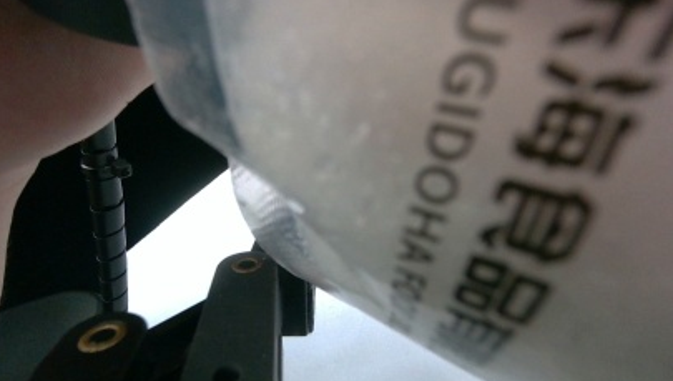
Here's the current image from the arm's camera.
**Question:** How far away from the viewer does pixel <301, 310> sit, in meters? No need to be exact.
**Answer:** 0.09

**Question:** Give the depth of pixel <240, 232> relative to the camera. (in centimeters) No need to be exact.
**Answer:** 32

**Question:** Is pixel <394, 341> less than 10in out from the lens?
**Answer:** Yes

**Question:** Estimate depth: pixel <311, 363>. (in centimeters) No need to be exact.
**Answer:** 22

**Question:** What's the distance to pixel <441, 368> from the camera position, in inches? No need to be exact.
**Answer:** 8

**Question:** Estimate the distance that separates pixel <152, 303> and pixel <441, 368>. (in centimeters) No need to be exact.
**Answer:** 24

